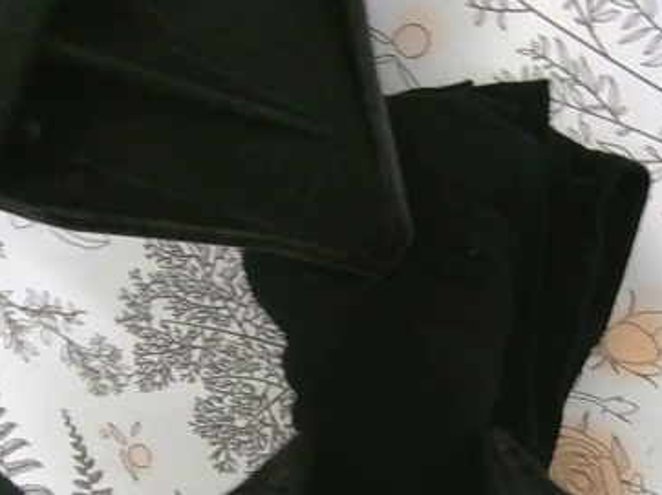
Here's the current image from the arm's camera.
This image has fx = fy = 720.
Centering the tool tip on the black fabric located at (448, 349) calls for a sideways translation of 0.010 m to the right.
The axial distance from the jaws to the black fabric located at (448, 349) is 0.012 m.
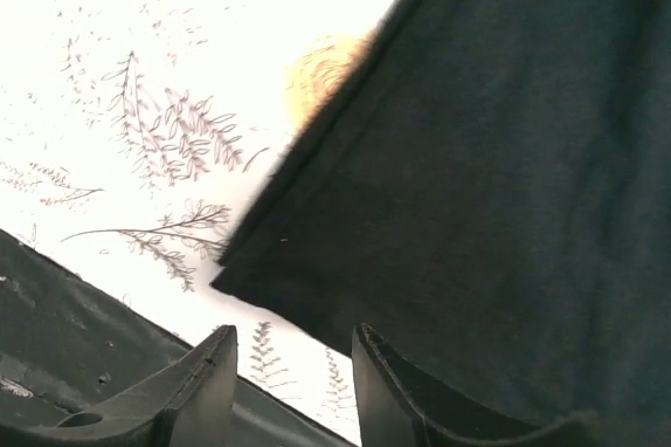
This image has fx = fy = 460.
Centering the tool tip on the black fabric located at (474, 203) calls for a sideways translation of 0.065 m to the right.
The axial distance from the jaws to the black fabric is 0.046 m.
